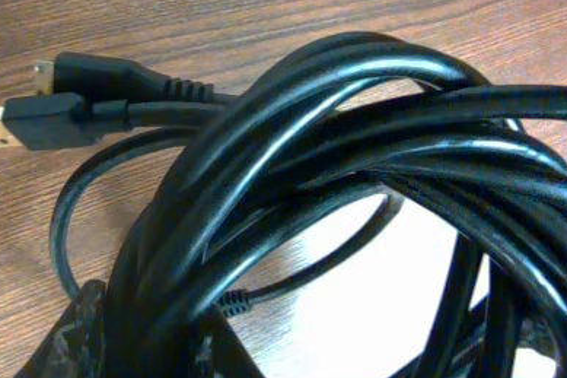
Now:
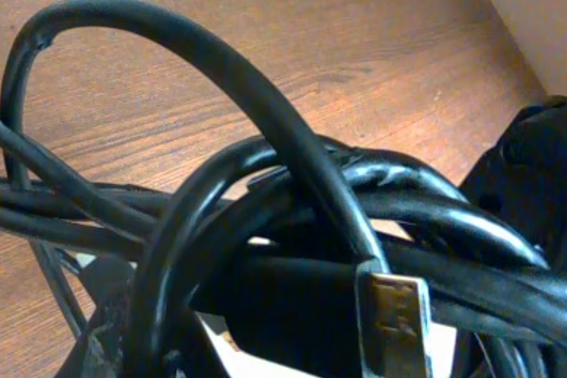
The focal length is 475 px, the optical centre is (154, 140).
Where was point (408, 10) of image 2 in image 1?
out of view
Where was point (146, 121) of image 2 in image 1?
[294, 11]
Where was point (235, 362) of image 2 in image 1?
[359, 358]
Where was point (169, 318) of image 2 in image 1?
on the gripper
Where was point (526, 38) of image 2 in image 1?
out of view
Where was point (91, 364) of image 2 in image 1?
on the gripper
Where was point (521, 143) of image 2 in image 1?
moved
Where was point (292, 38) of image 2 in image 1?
out of view
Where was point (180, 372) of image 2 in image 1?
on the gripper
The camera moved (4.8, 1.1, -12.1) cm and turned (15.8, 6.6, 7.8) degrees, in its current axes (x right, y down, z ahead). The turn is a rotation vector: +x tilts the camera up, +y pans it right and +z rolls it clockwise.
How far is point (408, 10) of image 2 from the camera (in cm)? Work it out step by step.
Same point in image 1: out of view, so can't triangulate
Depth ≈ 64.0 cm
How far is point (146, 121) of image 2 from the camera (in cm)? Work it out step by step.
Same point in image 1: (294, 11)
Lens distortion: small
Corrected for the turn = (294, 11) rotated by (-15.8, -6.6, -7.8) degrees = (223, 133)
Disparity in x = 223 − 146 = 77 px
Pixels from centre = 223 − 154 = 69 px
Depth = (focal length × move right − pixels from centre × move ahead) ÷ disparity = (475 × 4.8 − 69 × (-12.1)) ÷ 77 = (2280 − (-834.9)) ÷ 77 = 3114.9 ÷ 77 = 40.5 cm
